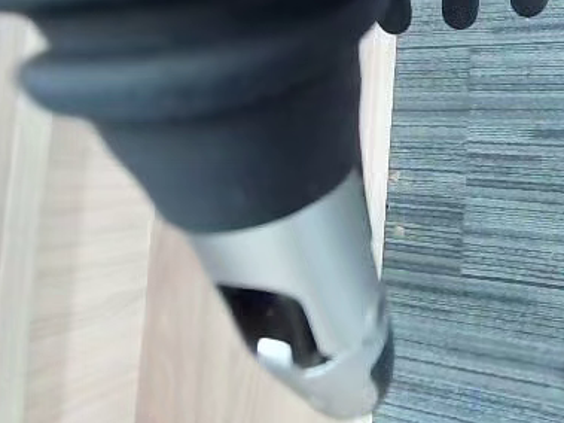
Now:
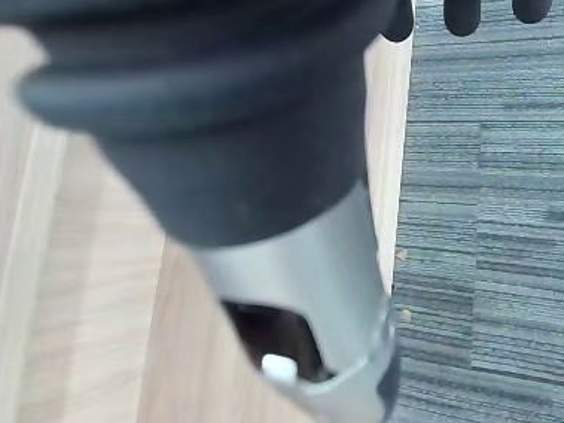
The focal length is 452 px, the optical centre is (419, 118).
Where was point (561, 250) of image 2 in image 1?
[547, 166]
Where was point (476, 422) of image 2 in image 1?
[467, 323]
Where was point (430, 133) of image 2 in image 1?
[420, 59]
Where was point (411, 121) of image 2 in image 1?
[401, 48]
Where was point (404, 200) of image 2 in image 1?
[395, 125]
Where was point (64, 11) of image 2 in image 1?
on the gripper
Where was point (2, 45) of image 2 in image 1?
out of view
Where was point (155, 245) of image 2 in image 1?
hidden
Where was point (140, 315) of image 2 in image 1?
[142, 239]
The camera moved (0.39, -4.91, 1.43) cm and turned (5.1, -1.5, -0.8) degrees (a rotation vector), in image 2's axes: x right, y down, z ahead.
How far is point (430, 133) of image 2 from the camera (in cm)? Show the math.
Match in image 1: (420, 59)
Lens distortion: small
Corrected for the turn = (420, 59) rotated by (-5.1, 1.5, 0.8) degrees = (432, 100)
Shift in y = 100 - 133 = -33 px
Pixels from centre = 100 - 118 = -18 px
Depth = (focal length * move down - pixels from centre * move ahead) / shift = (452 * (-4.91) - (-18) * 1.43) / (-33) = (-2219.32 - (-25.74)) / (-33) = -2193.58 / (-33) = 66.5 cm
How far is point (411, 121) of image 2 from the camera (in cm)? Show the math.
Match in image 1: (401, 48)
Lens distortion: small
Corrected for the turn = (401, 48) rotated by (-5.1, 1.5, 0.8) degrees = (414, 89)
Shift in y = 89 - 121 = -32 px
Pixels from centre = 89 - 118 = -29 px
Depth = (focal length * move down - pixels from centre * move ahead) / shift = (452 * (-4.91) - (-29) * 1.43) / (-32) = (-2219.32 - (-41.47)) / (-32) = -2177.85 / (-32) = 68.1 cm
